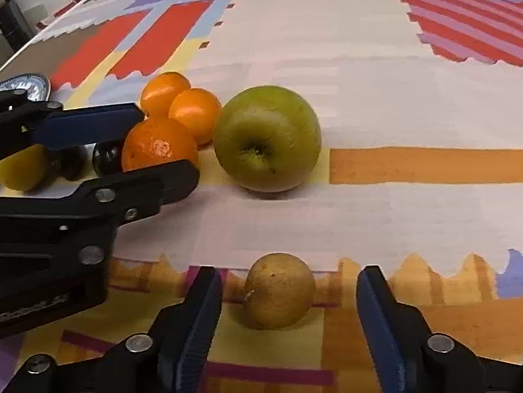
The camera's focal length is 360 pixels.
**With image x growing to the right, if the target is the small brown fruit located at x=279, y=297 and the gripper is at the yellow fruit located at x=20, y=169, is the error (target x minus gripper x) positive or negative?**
Positive.

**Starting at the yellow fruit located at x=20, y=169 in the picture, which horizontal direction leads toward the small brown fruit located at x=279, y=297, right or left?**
Right.

